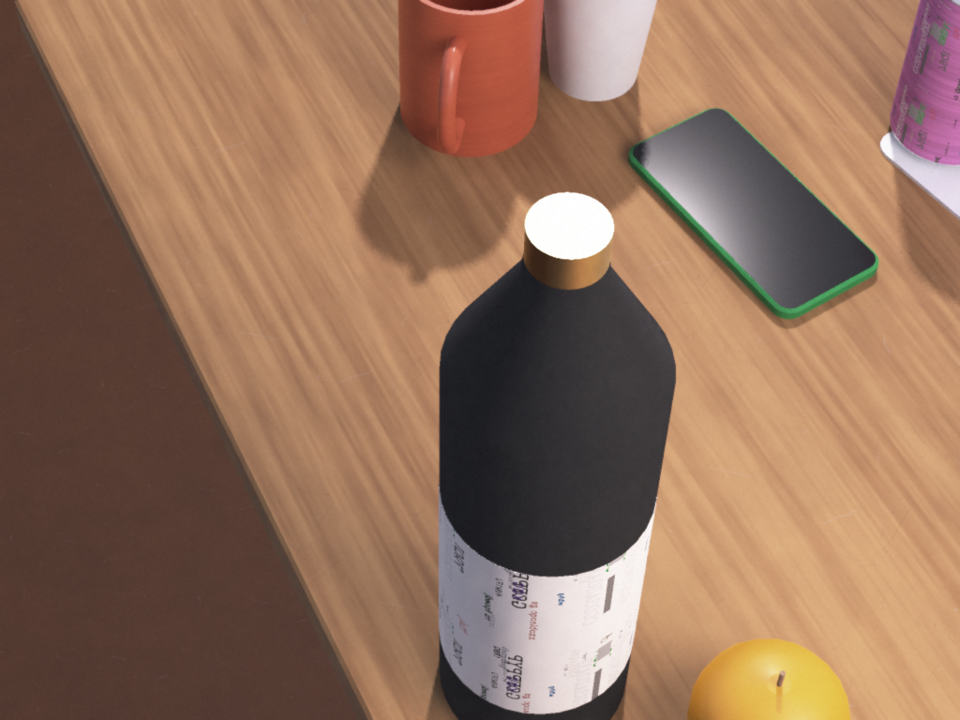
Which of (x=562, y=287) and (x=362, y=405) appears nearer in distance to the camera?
(x=562, y=287)

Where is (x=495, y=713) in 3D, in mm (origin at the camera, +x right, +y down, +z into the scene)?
(7, 157, 837)

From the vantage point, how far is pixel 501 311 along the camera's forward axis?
66.7 cm

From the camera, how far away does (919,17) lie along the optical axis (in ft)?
3.392

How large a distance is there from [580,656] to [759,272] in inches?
12.22

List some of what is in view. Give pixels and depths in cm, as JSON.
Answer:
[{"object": "phone", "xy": [753, 213], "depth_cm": 105.3}]

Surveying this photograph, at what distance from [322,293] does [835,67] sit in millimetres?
350

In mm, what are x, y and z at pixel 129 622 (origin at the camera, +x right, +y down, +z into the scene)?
(-364, 273, 1965)

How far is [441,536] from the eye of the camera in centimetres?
77.9

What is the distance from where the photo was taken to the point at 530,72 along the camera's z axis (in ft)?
3.477

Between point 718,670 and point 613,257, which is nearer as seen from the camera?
point 718,670

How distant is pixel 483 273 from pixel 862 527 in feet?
0.813

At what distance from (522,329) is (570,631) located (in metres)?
0.168

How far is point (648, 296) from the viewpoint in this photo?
3.366 feet

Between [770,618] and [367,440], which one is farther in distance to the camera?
[367,440]

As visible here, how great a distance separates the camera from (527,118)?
108.8 cm

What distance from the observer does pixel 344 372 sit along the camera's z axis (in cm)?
99.1

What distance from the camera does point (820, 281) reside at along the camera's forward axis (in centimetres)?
102.4
